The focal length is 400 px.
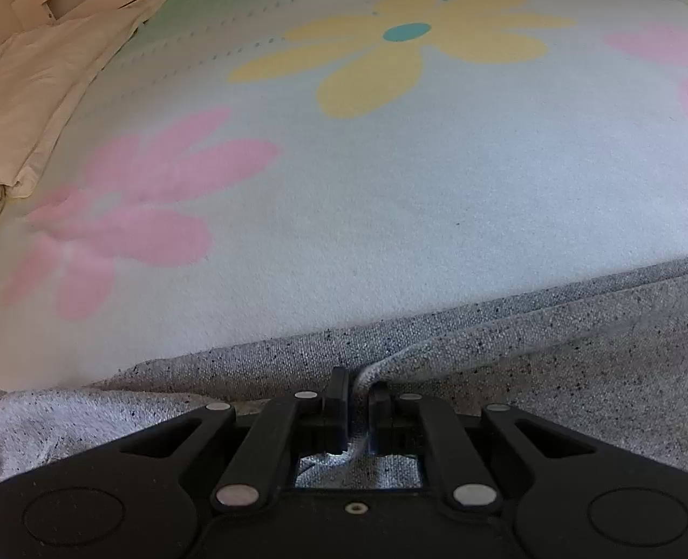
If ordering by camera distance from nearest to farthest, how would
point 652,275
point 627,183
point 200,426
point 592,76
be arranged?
point 200,426 → point 652,275 → point 627,183 → point 592,76

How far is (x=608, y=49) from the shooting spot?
25.9cm

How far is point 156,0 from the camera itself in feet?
2.19

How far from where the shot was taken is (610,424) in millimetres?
117

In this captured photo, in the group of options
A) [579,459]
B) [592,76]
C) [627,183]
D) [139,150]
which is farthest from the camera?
[139,150]

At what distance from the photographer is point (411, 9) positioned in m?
0.36

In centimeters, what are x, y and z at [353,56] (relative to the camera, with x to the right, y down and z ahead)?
(0.7, -19.9, 32.3)

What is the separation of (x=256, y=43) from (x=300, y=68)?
113 millimetres

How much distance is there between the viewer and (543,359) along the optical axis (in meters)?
0.13

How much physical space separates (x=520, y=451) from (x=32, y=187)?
1.711 feet

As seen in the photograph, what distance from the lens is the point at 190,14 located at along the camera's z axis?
1.824 feet

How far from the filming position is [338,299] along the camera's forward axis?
18.8 cm

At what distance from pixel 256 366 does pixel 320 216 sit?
9.7 cm

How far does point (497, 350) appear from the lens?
138mm

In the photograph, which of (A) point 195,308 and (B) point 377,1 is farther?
(B) point 377,1

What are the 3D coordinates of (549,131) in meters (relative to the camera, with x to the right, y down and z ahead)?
(0.129, -0.094, 0.221)

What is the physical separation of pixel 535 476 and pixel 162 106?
435 millimetres

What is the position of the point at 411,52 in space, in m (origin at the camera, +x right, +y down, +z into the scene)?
(0.057, -0.197, 0.308)

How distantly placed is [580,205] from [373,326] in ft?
0.43

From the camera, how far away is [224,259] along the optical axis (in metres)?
0.22

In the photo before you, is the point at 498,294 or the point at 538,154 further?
the point at 538,154

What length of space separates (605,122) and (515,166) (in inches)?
3.41

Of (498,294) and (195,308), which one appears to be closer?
(498,294)
